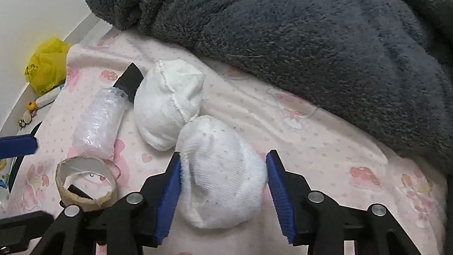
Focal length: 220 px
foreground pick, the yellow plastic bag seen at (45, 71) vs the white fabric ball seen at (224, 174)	white fabric ball
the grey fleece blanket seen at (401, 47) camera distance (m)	0.145
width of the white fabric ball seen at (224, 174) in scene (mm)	43
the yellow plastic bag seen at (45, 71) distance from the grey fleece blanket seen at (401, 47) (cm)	119.9
